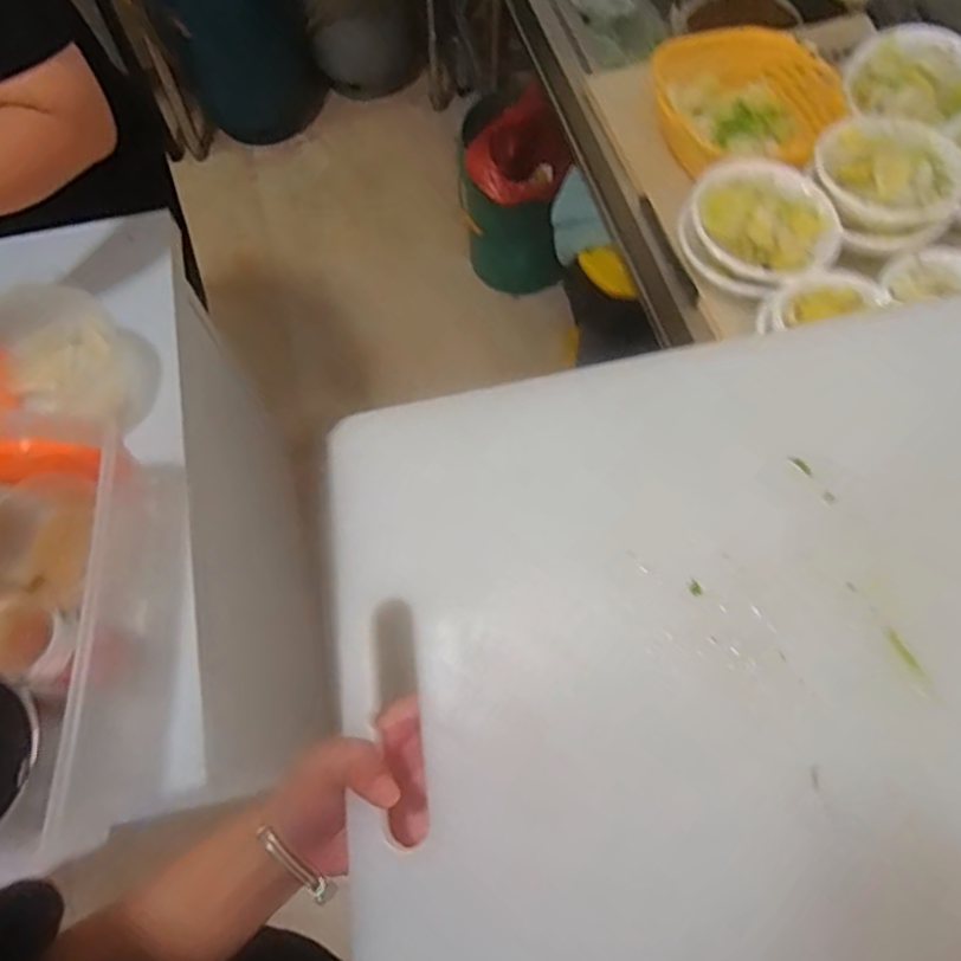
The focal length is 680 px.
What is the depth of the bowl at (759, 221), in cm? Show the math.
Endpoints: (676, 229), (842, 229)
Actual span ≈ 19.1 cm
Span in pixels = 842 - 676 = 166 px
Depth = focal length × actual span / span in pixels = 680 × 19.1 / 166 = 78.2 cm
